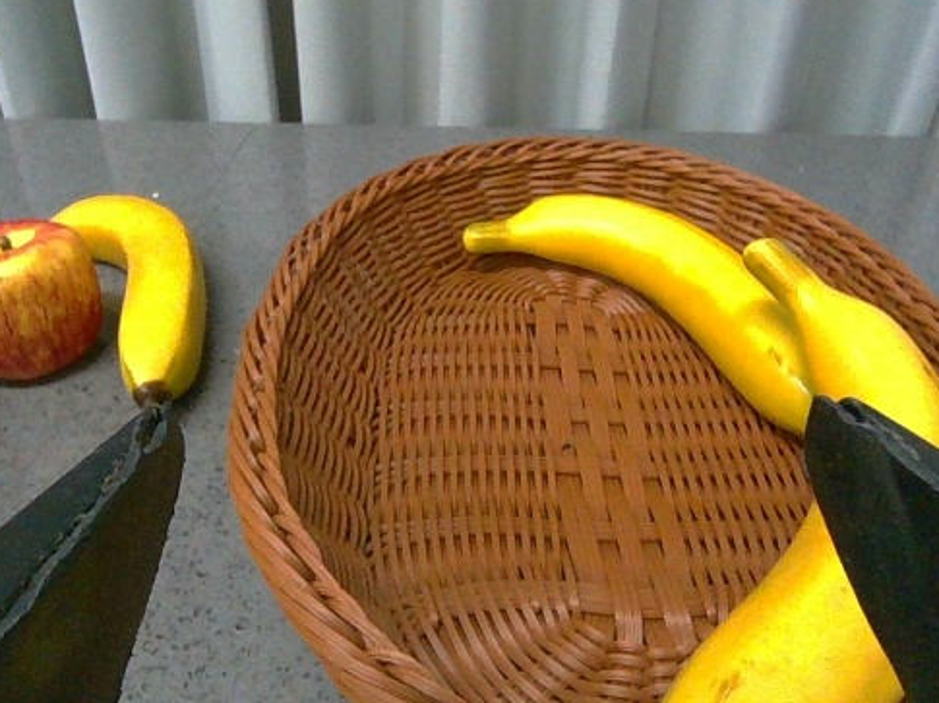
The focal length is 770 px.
- how much left or right till im lined up with the apple seen at column 16, row 299
No need to be exact. Write numbers in words.
- Left by one hundred seventy-seven millimetres.
- How far laterally do the gripper fingers have to travel to be aligned with the banana seen at column 151, row 281? No need to be exact. Write numbers in words.
- Left by one hundred twenty-nine millimetres.
- How far does the hand need to go straight ahead to be even with the apple seen at column 16, row 299? No need to be exact. Write numbers in words.
- One hundred ninety-eight millimetres.
- How far forward must the end effector still travel before its fingertips draw level with the banana seen at column 151, row 281? No need to be exact. Write numbers in words.
- Two hundred twenty-nine millimetres.
